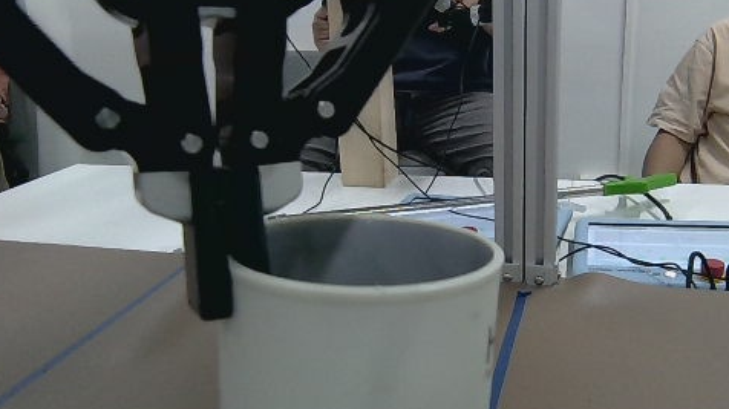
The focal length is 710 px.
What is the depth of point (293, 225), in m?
0.24
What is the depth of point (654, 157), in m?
1.69
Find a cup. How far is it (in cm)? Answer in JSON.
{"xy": [357, 345], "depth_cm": 17.8}
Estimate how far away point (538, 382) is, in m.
0.57
